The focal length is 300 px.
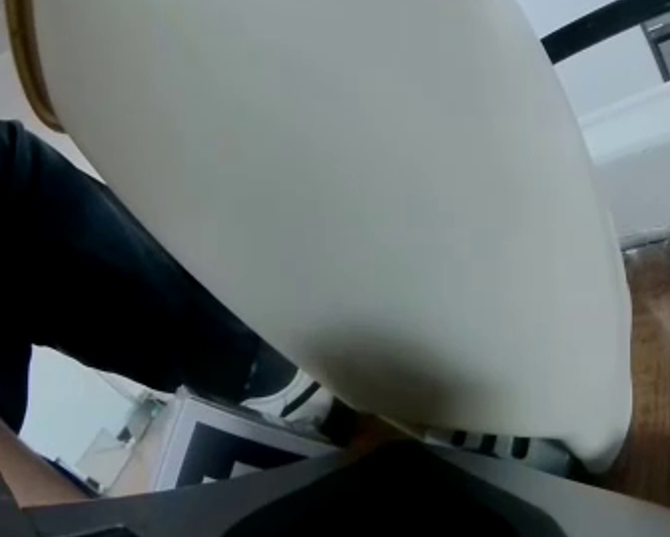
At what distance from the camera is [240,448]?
10.0cm

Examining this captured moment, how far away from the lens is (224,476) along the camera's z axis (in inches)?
3.73

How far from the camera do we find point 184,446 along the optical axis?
9.4cm

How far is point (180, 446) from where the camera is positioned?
94 mm

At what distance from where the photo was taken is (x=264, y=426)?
10.5cm

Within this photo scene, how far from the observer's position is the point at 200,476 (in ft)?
0.303

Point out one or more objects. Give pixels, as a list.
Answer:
- bin wall (328,122)
